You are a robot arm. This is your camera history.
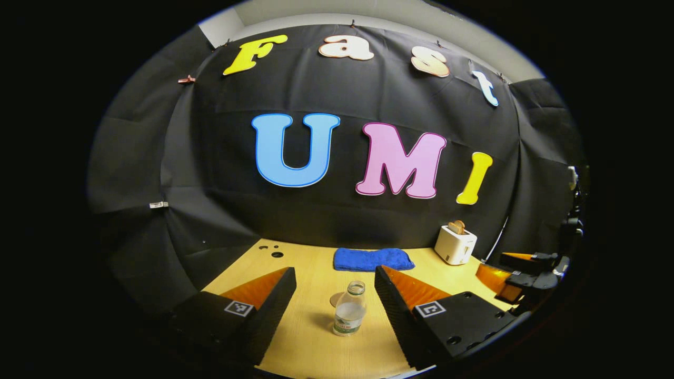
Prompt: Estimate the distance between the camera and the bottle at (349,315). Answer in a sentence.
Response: The bottle at (349,315) sits about 9.4 inches away.

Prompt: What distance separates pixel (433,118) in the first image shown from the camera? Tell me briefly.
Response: Depth: 22.2 inches.

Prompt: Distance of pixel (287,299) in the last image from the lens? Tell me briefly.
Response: Maybe 4.4 inches.

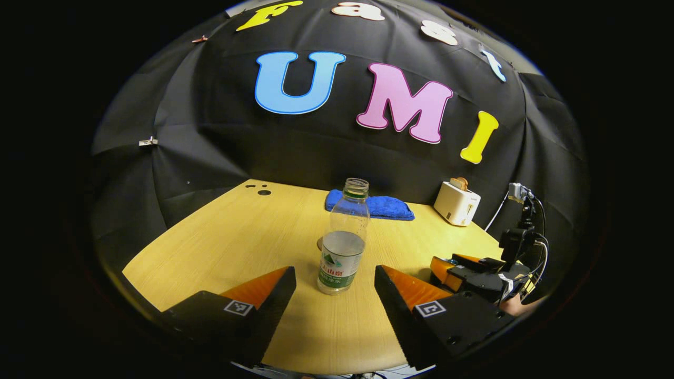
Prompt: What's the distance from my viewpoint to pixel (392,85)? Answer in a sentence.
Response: I'd say 18.3 inches.

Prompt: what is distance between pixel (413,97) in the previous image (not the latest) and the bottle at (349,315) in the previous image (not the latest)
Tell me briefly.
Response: Around 32.1 inches.

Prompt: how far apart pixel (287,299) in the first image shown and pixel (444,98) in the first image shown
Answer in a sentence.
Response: It comes to 35.0 inches.

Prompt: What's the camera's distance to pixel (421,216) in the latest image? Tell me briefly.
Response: 25.2 inches from the camera.

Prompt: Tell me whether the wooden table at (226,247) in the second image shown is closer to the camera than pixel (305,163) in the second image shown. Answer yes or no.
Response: Yes

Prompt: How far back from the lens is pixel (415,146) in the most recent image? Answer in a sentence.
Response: Its depth is about 23.5 inches.

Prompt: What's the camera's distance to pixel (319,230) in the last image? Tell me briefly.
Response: Depth: 17.4 inches.

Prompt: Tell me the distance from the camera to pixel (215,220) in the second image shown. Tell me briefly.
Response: Around 14.8 inches.

